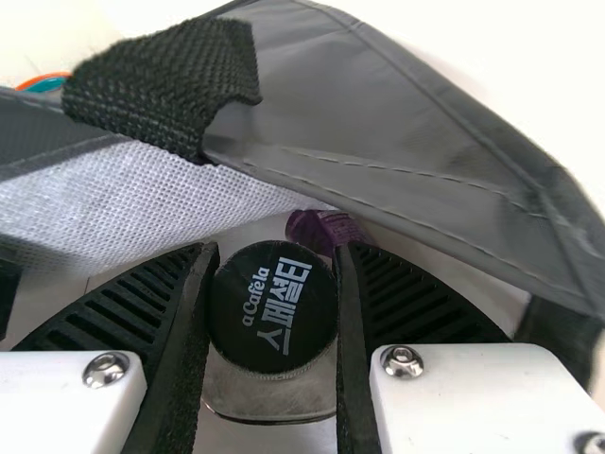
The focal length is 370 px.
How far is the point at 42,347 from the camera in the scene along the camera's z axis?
0.072 meters

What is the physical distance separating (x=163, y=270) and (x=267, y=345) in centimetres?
3.6

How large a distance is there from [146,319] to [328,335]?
4.6cm

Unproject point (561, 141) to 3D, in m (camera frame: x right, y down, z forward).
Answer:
(0.215, -0.071, 0.306)

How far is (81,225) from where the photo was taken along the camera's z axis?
0.098m

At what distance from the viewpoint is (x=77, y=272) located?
0.104 metres

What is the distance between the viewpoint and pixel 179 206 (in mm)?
103

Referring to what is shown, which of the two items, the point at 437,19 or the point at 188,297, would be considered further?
the point at 437,19

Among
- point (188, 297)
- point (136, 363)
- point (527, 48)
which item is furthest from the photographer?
point (527, 48)

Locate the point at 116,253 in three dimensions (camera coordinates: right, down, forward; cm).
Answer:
(-5.2, 0.8, 10.4)

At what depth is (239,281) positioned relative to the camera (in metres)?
0.100

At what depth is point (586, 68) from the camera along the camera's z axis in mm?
253

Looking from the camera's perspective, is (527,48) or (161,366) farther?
(527,48)

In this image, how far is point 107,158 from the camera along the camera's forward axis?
95 mm

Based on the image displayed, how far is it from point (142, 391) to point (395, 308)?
55 mm

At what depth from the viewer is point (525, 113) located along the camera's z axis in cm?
30.8

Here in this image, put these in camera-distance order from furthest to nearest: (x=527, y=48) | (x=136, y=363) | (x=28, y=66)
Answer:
1. (x=28, y=66)
2. (x=527, y=48)
3. (x=136, y=363)

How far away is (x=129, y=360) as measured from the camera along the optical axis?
0.063 meters

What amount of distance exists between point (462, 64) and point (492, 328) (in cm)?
29.5

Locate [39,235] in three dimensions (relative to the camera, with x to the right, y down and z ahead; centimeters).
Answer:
(-6.9, 0.2, 9.6)

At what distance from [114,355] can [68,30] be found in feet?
2.429

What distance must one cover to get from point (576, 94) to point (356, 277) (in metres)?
0.278

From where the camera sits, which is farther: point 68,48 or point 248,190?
point 68,48
